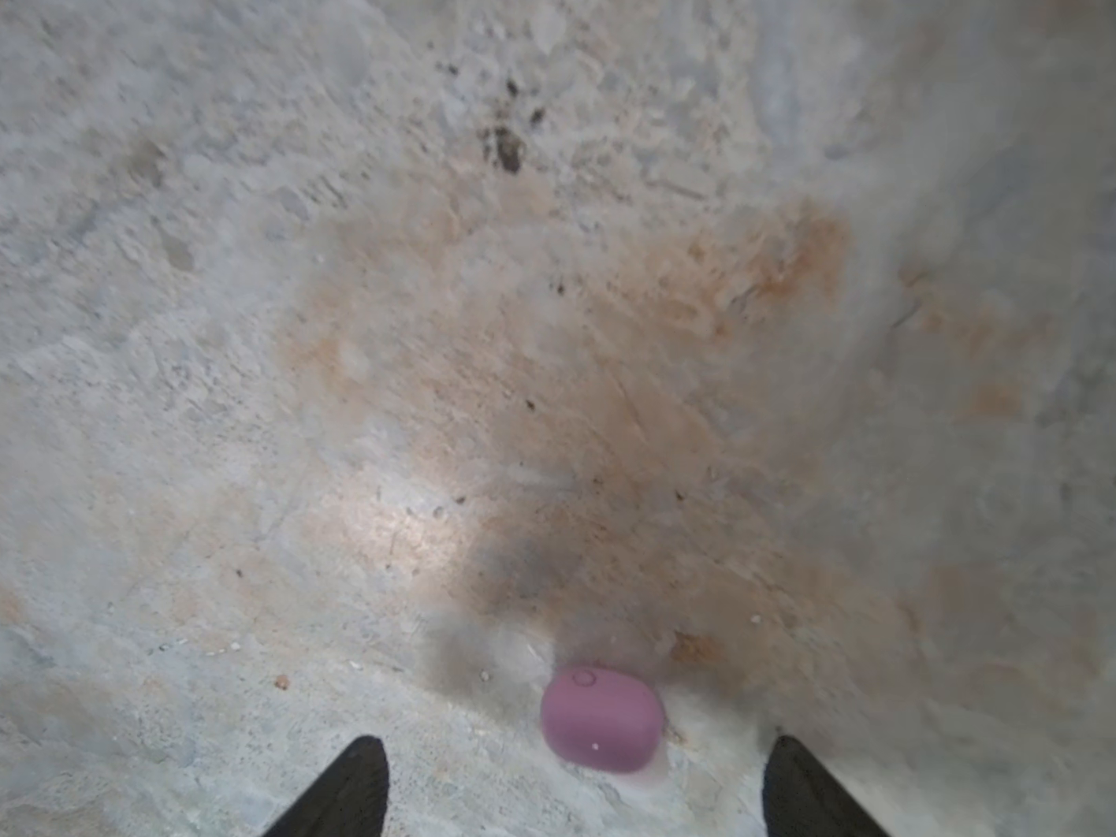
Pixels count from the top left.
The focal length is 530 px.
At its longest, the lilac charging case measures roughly 23 millimetres.
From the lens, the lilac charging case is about 96 millimetres away.
